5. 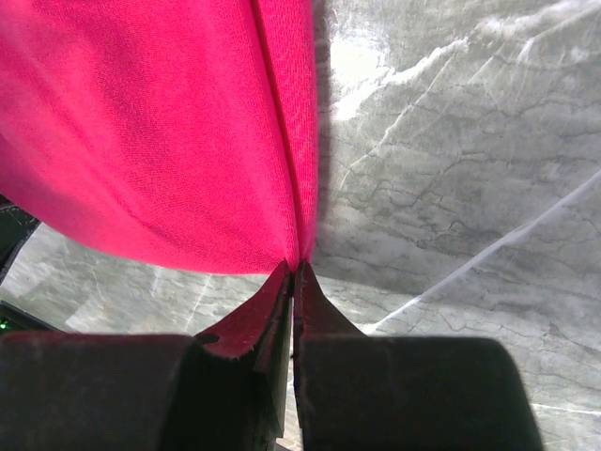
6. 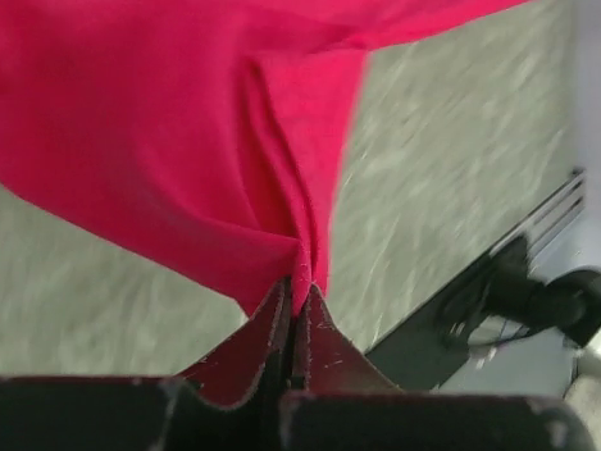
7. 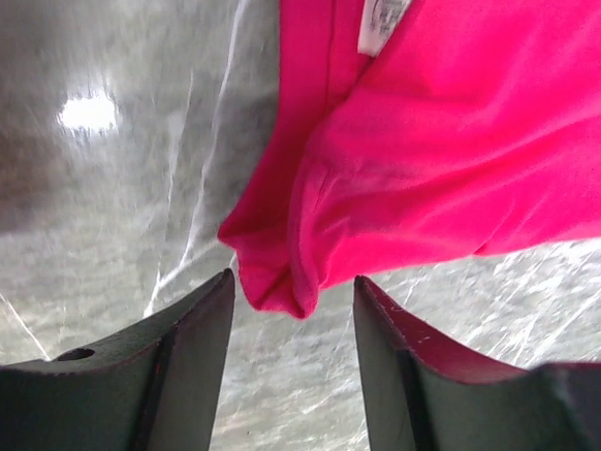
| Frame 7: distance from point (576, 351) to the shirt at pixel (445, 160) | 273 millimetres |
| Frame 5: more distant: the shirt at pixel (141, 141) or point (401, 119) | the shirt at pixel (141, 141) |
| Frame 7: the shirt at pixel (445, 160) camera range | 153 millimetres |
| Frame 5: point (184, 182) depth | 131 millimetres |
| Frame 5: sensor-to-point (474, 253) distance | 113 millimetres |
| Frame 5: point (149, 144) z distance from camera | 124 millimetres |
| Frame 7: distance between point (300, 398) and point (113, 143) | 191 millimetres |
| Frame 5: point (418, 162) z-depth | 101 millimetres |
